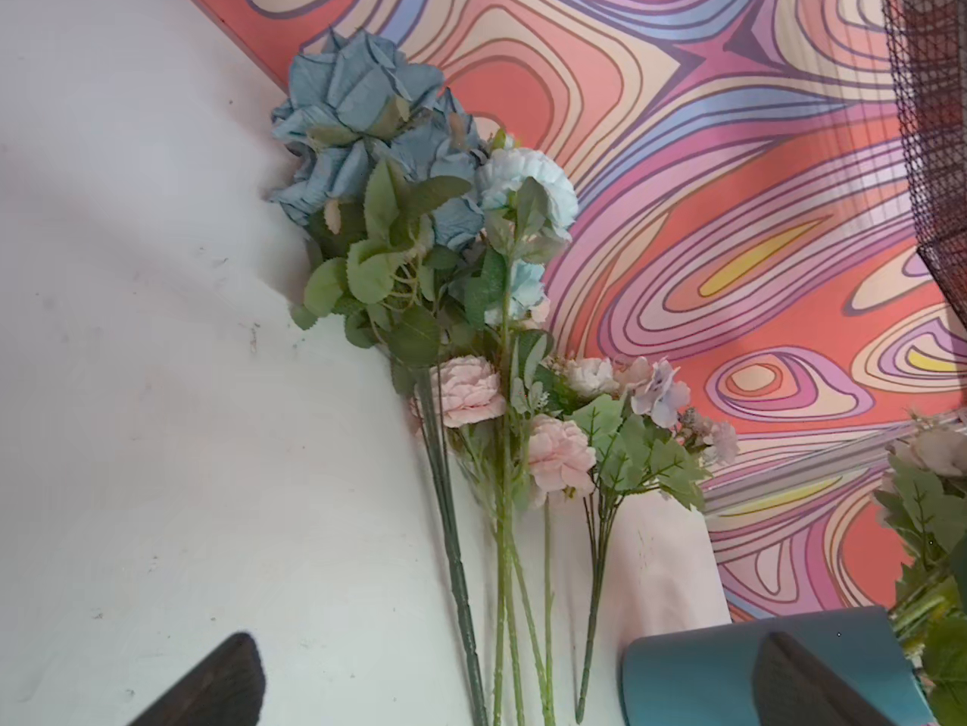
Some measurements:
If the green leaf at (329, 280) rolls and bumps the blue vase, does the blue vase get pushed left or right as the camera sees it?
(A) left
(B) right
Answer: (B) right
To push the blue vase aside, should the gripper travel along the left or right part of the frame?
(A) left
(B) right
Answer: (B) right
